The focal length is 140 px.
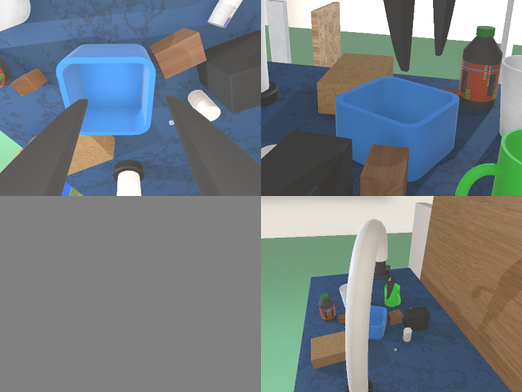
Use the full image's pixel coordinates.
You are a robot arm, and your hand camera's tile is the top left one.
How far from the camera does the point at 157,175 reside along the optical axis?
0.443 m

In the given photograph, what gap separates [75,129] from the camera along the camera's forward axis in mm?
90

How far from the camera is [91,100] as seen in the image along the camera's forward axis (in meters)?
0.279

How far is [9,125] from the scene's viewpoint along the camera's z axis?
0.313 m

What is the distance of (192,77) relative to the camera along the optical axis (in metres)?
0.262

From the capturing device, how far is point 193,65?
7.66 inches

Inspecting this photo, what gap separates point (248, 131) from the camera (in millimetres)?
349

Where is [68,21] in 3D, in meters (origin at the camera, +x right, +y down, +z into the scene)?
(-0.095, -0.118, 0.200)

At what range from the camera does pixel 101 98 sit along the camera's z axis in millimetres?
278

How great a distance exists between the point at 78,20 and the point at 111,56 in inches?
3.77

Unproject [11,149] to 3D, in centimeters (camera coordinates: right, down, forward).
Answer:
(-149.9, 63.2, 177.6)

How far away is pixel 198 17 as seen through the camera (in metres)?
0.205

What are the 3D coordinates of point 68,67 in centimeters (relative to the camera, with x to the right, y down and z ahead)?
(-8.7, -4.4, 19.1)

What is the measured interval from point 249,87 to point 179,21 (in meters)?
0.130
